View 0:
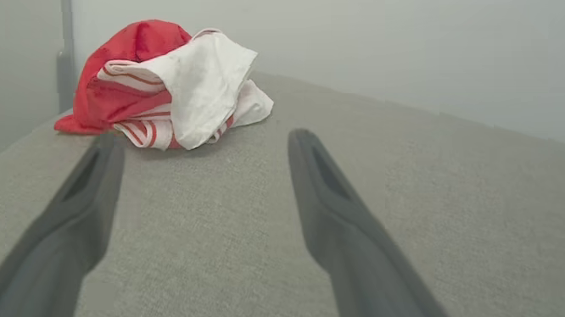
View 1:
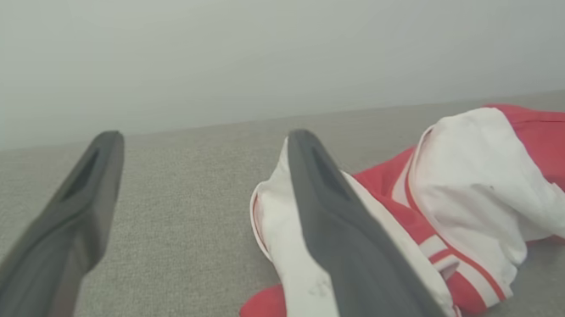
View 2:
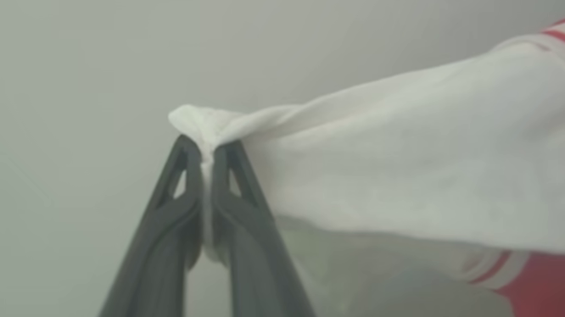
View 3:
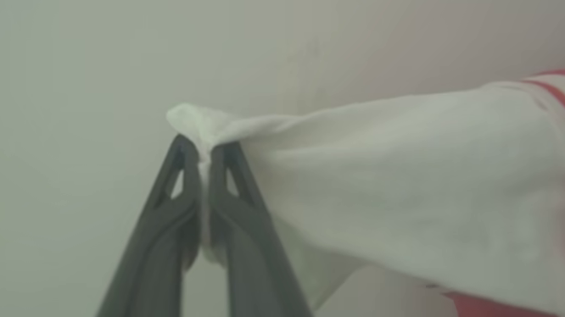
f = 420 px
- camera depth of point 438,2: 25.9 cm
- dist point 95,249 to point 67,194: 4.7 cm
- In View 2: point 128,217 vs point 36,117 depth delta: 7.7 cm
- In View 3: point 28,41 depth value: 23.5 cm
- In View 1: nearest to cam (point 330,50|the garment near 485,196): the garment near 485,196
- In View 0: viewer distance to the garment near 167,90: 32.5 cm
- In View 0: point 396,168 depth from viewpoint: 39.1 cm
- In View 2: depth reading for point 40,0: 43.9 cm
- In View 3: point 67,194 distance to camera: 27.7 cm
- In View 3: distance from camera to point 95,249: 29.6 cm
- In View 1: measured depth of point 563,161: 31.6 cm
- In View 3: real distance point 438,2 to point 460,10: 1.5 cm
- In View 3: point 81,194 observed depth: 27.8 cm
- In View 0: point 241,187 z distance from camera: 33.9 cm
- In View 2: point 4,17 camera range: 43.7 cm
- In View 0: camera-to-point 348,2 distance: 66.0 cm
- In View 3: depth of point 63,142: 26.2 cm
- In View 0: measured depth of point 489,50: 64.5 cm
